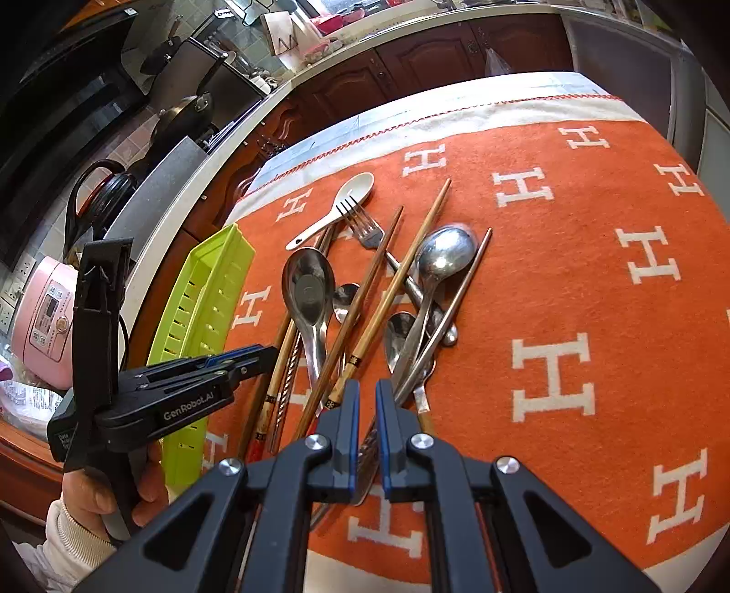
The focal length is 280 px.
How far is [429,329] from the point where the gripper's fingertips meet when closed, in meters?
0.06

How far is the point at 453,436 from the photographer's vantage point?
0.430ft

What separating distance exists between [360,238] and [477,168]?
12.5cm

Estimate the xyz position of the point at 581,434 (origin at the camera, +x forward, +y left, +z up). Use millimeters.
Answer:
(97, -106, -59)

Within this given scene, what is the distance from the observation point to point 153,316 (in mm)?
391

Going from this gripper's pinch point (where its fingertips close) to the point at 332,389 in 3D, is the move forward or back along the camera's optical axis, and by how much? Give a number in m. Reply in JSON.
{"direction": "forward", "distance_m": 0.036}

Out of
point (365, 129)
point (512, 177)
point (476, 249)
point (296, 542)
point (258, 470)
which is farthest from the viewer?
point (365, 129)

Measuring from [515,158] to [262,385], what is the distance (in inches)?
11.58

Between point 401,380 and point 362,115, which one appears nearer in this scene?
point 401,380

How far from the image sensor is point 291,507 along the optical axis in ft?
0.17

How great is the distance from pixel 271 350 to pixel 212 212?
48.9 cm

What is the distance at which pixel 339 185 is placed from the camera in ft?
0.98

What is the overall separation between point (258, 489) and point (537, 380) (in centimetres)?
13.4

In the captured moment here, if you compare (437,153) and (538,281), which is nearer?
(538,281)

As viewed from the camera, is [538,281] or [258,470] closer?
[258,470]

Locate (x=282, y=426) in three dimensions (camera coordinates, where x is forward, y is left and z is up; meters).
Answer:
(0.185, 0.061, -0.082)

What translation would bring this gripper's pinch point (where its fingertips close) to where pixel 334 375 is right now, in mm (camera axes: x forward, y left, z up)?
(47, 21, -3)

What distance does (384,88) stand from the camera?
0.81m

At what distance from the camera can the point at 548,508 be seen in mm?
47

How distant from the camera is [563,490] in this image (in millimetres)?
89

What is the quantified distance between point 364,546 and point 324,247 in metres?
0.24

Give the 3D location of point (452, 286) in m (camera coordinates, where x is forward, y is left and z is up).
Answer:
(0.169, -0.054, 0.017)

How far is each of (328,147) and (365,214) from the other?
0.790 ft

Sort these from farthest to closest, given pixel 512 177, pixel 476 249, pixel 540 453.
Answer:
pixel 512 177
pixel 476 249
pixel 540 453

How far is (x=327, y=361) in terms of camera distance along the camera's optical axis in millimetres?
175

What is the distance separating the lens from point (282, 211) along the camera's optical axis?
341 millimetres

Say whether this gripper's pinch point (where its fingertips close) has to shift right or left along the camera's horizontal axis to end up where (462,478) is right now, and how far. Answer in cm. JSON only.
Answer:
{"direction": "right", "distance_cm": 2.5}
